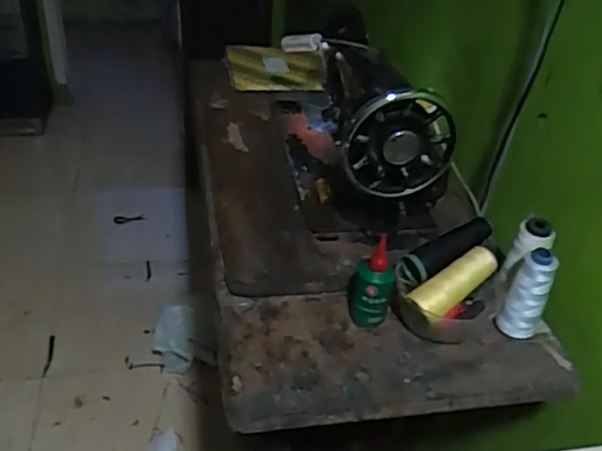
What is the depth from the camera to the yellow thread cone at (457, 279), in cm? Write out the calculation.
Edge pixels: (421, 311), (489, 250)
Actual span parallel to the image plane ≈ 10.4 cm
Span in the image = √((489 - 421)² + (311 - 250)²) = 91 px
Focal length ≈ 630 px
Depth = focal length · actual span / span in the image = 630 · 10.4 / 91 = 72.0 cm
